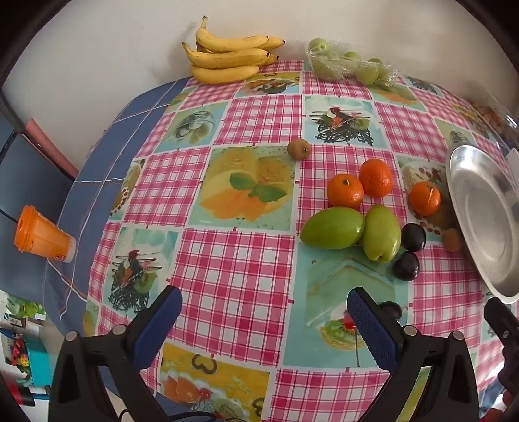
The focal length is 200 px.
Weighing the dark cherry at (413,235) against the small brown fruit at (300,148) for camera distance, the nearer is the dark cherry.
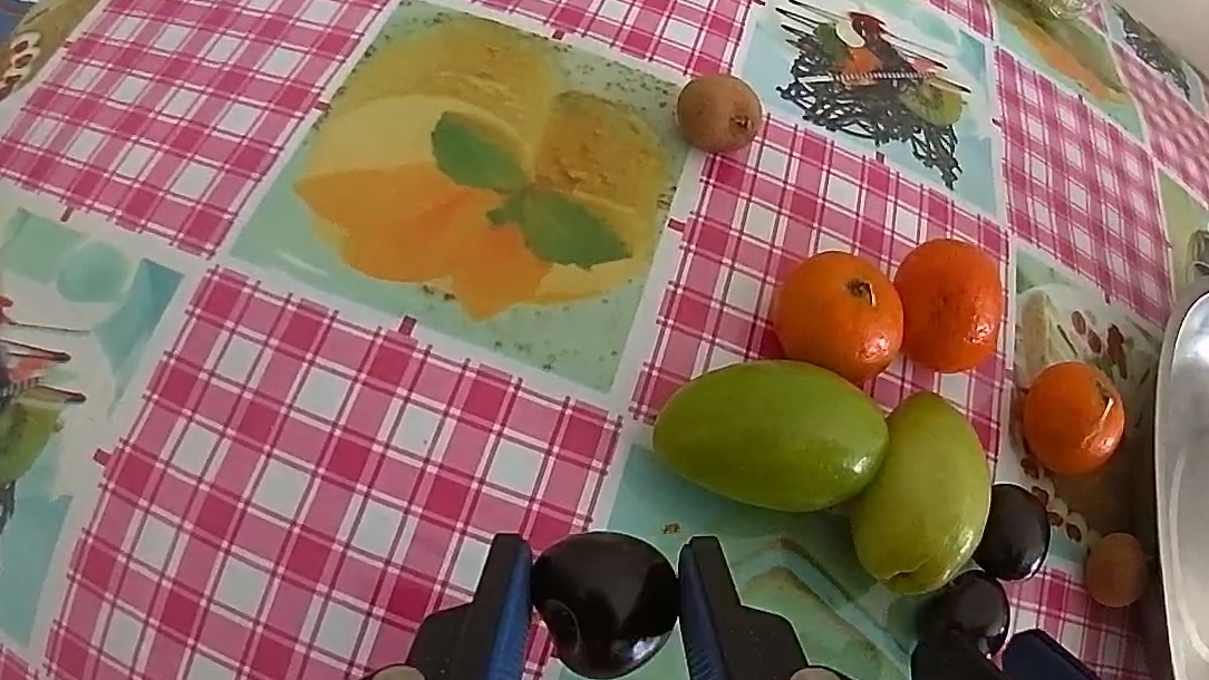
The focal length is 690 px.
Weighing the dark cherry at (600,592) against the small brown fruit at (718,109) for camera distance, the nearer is the dark cherry.
